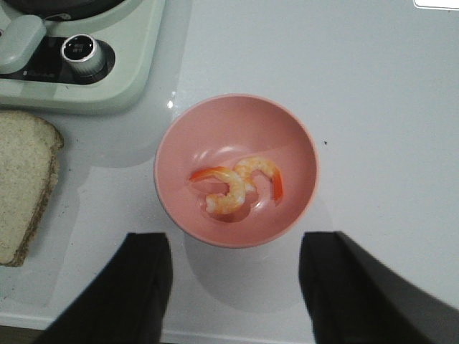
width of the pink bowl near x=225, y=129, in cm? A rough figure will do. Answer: 13 centimeters
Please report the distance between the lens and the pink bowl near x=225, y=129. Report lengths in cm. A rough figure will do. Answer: 34 centimeters
